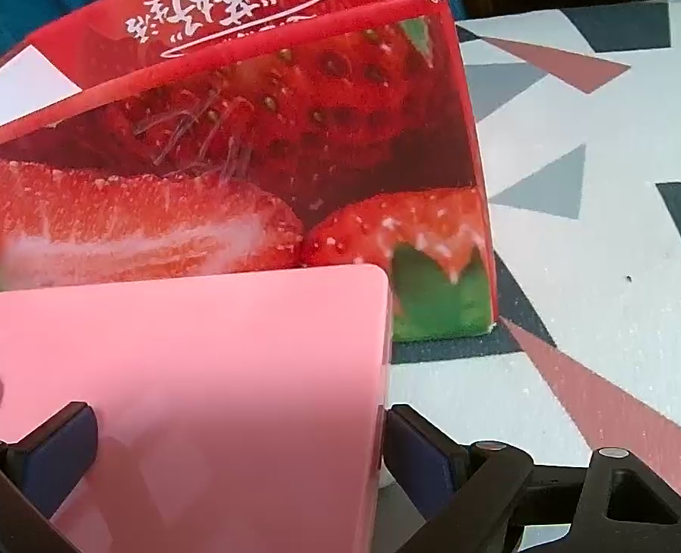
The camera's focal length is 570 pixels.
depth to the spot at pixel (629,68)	32.4 cm
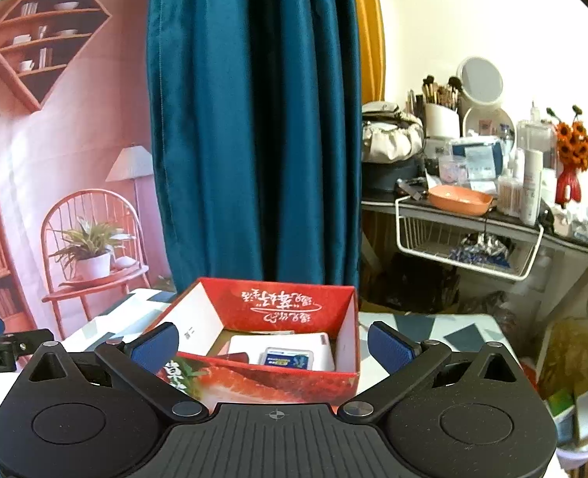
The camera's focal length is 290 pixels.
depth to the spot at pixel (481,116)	80.1 cm
